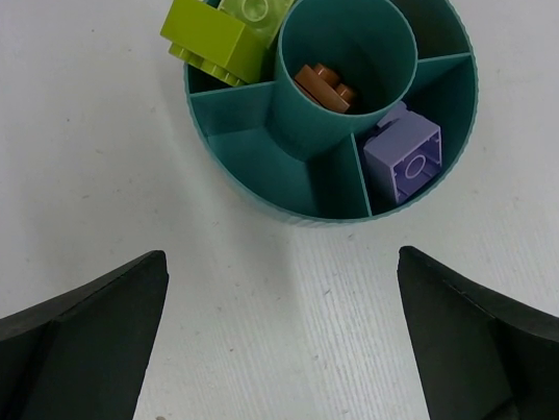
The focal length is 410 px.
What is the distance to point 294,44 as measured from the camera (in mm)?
201

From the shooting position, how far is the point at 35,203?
10.84 inches

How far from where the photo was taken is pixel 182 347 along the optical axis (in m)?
0.27

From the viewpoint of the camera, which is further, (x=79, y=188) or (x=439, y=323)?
(x=79, y=188)

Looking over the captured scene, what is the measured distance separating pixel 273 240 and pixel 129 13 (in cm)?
19.0

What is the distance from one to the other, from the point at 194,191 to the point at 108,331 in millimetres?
185

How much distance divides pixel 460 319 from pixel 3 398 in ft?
0.29

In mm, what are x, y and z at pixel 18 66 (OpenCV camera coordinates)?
(-177, -98, 283)

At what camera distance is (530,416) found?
65mm

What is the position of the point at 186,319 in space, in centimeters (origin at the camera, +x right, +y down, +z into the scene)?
(-6.1, 7.2, 27.6)

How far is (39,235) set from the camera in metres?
0.27

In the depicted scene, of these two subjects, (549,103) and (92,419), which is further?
(549,103)

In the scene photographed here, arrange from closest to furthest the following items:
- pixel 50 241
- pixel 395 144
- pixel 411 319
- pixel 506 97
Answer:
pixel 411 319 → pixel 395 144 → pixel 50 241 → pixel 506 97

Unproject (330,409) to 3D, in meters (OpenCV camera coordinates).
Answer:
(0.035, 0.135, 0.278)

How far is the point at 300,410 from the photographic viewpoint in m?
0.28

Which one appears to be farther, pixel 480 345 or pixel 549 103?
pixel 549 103

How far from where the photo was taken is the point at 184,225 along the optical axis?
282 millimetres

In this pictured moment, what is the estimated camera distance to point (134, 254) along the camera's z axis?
10.91 inches

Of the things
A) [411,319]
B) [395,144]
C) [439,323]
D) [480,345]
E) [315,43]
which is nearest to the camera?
[480,345]

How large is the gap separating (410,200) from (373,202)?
2.2cm

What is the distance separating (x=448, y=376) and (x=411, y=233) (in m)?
0.20

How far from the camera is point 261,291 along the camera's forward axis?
0.28 metres

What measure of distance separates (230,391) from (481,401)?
221 millimetres
